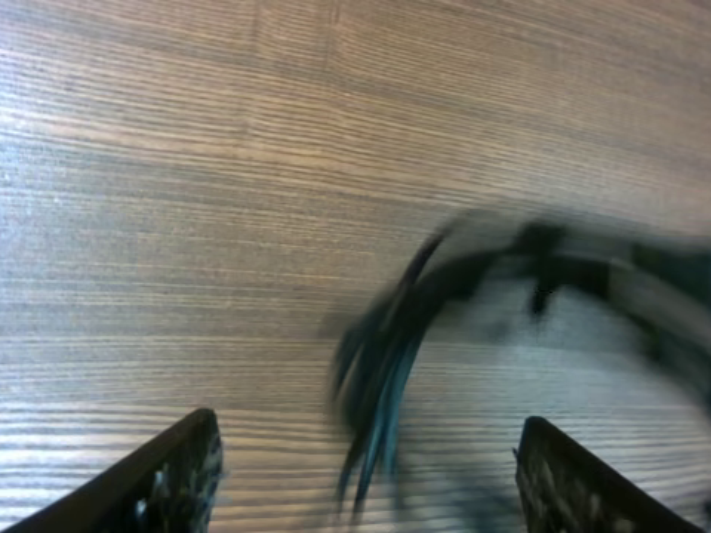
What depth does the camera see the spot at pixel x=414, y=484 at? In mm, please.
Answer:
approx. 288 mm
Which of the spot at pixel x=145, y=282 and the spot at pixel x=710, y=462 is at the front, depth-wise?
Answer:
the spot at pixel x=145, y=282
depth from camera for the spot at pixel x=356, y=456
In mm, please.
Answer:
approx. 276 mm
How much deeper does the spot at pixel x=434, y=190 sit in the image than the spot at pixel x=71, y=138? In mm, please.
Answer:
approx. 49 mm
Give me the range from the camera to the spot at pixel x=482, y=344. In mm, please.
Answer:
approx. 289 mm
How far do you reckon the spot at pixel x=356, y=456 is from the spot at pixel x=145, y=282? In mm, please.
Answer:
approx. 149 mm
